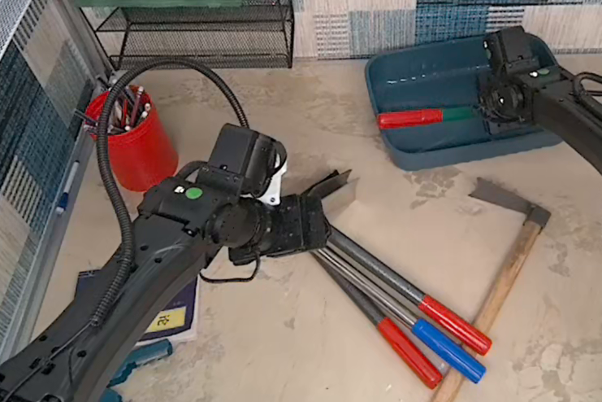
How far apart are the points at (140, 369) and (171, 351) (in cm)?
4.7
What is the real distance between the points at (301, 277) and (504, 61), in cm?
44.7
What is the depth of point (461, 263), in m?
0.968
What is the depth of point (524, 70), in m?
0.870
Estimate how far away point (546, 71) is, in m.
0.828
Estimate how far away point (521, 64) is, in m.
0.869
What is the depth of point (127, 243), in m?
0.515
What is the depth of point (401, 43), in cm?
124.8
